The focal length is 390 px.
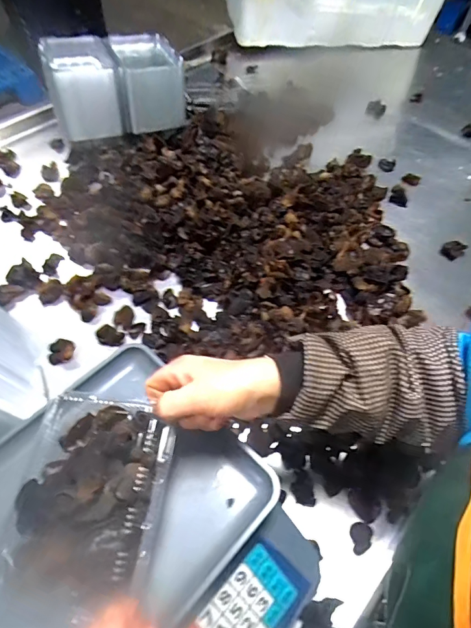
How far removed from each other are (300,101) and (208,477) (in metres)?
0.994

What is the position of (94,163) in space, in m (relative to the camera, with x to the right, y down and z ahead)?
(-0.281, -0.299, 0.779)

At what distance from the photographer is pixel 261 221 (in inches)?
27.74

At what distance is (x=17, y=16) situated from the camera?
1.529 metres

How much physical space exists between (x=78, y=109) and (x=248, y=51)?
0.446 meters

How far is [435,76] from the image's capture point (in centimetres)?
98.6

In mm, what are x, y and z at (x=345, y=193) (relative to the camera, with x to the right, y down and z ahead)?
(218, -240, 776)

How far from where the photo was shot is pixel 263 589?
1.293 ft

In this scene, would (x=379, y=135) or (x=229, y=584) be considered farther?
(x=379, y=135)

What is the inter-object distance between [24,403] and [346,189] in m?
0.676

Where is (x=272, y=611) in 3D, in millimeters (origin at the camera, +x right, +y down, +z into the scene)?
(38, 302, 397)

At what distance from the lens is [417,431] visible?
1.173ft

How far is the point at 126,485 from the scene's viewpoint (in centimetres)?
33.6

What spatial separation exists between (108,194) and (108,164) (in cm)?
10.1

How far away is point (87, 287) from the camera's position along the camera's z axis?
634mm

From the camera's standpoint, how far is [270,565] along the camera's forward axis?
1.305 feet

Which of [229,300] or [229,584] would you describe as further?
[229,300]

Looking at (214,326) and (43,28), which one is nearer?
(214,326)

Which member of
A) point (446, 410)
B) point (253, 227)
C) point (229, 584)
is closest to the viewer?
point (446, 410)

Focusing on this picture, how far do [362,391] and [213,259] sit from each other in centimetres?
39.8

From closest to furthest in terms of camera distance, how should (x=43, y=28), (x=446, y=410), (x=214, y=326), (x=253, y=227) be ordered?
(x=446, y=410) → (x=214, y=326) → (x=253, y=227) → (x=43, y=28)

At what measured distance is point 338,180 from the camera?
30.97 inches

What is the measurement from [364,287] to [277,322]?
0.167 metres
